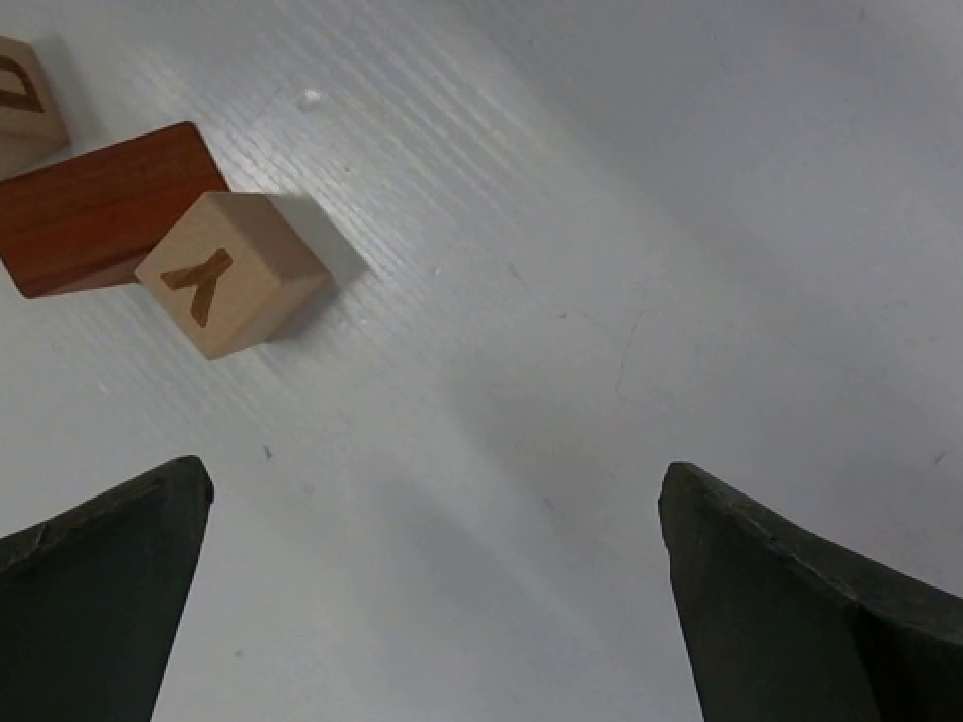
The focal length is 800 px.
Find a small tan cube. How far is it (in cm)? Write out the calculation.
Pixel: (229, 272)
Endpoints: (175, 319), (286, 221)
Size in pixels = √((286 - 175)² + (319 - 221)²) = 148 px
Actual size ≈ 3.9 cm
Distance = focal length × actual size / size in pixels = 800 × 3.9 / 148 = 21.1 cm
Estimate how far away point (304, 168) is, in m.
0.21
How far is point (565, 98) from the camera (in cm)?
19.4
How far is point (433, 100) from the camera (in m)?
0.20
